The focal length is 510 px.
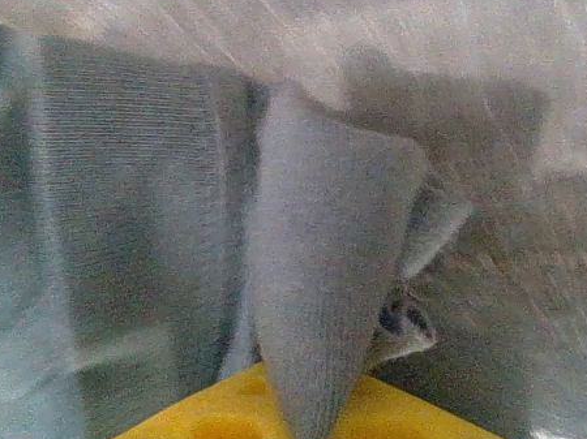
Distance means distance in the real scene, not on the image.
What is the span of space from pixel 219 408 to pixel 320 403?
0.57 inches

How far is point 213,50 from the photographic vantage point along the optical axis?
0.131 meters

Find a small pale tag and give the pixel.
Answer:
(405, 326)

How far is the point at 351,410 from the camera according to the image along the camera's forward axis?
7.4 cm

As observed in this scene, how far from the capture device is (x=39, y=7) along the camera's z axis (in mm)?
170

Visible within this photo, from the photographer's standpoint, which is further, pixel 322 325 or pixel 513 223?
pixel 513 223

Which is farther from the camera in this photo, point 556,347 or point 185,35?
point 185,35

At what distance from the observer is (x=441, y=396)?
0.386 feet

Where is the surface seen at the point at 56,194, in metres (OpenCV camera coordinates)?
(-0.044, -0.005, 0.095)

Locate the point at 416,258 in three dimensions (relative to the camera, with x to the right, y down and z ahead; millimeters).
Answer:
(24, 7, 98)

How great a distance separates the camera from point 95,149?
97 millimetres

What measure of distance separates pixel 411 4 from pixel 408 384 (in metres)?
0.086

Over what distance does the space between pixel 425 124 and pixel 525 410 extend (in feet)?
0.209

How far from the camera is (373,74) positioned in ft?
0.352

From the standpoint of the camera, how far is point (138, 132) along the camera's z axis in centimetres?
10.2

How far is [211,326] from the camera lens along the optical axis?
0.385ft

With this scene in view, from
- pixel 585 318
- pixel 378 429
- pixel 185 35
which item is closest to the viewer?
pixel 378 429
